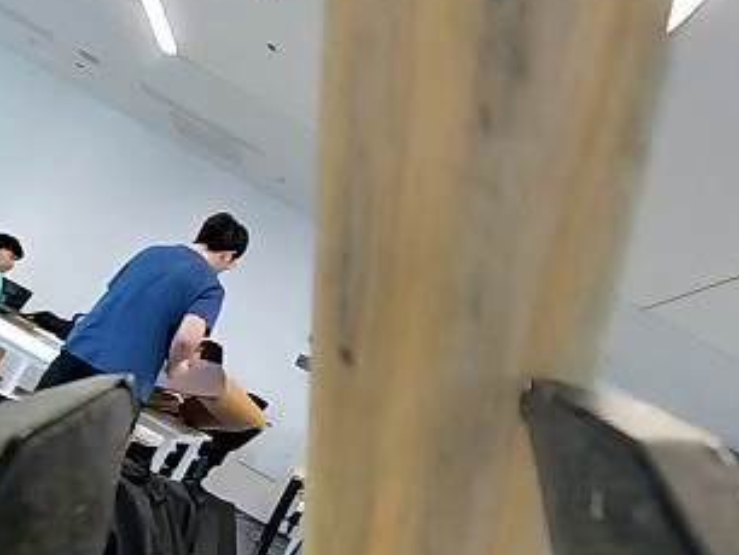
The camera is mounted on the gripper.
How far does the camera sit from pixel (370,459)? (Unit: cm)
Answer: about 10.6 cm
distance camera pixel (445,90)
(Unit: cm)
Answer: about 9.3 cm
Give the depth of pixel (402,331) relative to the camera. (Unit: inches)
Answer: about 4.0 in
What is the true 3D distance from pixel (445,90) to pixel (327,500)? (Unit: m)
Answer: about 0.062 m
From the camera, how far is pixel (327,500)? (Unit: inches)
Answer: about 4.3 in
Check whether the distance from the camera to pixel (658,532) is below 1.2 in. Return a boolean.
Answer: false
